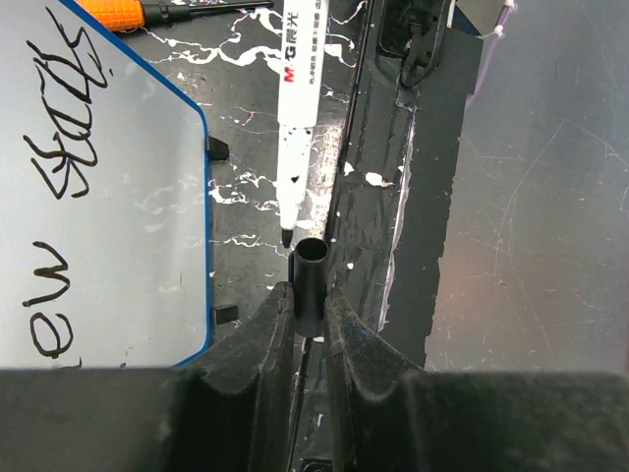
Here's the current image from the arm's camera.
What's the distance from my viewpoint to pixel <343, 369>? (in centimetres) 7.7cm
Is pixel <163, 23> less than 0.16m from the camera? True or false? false
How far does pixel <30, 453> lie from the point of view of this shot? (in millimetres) 30mm
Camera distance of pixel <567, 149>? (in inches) 19.0in
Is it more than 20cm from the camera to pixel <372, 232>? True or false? true
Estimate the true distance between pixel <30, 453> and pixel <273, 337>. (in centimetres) 6.6cm
